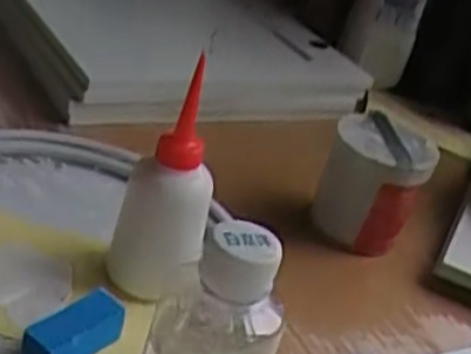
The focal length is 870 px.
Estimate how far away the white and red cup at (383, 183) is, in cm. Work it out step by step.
Opposite edges: (399, 124), (335, 242)
Actual size ~ 11.5 cm
Apparent size = sqrt((399 - 335)**2 + (242 - 124)**2) = 134 px
Distance from the camera = focal length * actual size / apparent size = 870 * 11.5 / 134 = 74.7 cm
